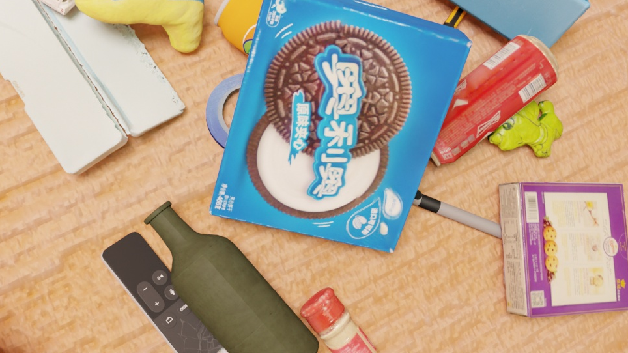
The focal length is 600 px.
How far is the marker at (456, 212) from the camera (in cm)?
67.3
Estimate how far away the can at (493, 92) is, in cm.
65.7
